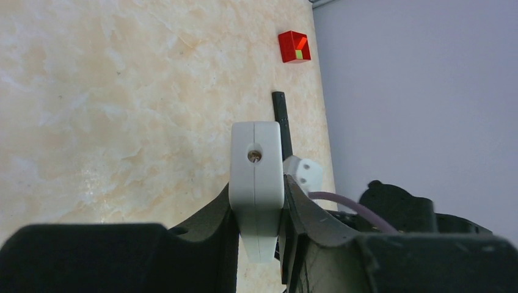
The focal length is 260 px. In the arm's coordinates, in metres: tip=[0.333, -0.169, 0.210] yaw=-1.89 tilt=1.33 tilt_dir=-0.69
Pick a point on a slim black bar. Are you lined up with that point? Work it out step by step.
Slim black bar: at (277, 94)
Spot straight below the gripper: (99, 195)
Gap right in the image ≈ 0.311 m
Gap up in the image ≈ 0.228 m
Image right, in the arm's axes = (cos(yaw), sin(yaw)) = (cos(-1.89), sin(-1.89)) = (-0.314, -0.949)
Image up, in the arm's axes = (-sin(yaw), cos(yaw)) = (0.949, -0.314)
Move = gap right × image right + gap up × image up = 0.311 × (-0.314, -0.949) + 0.228 × (0.949, -0.314) = (0.119, -0.367) m
New position = tip + move = (0.333, -0.169) + (0.119, -0.367) = (0.452, -0.536) m
Distance to move = √(0.119² + (-0.367)²) = 0.386 m
Lined up (within 0.02 m)? 0.386 ≥ 0.02, so no
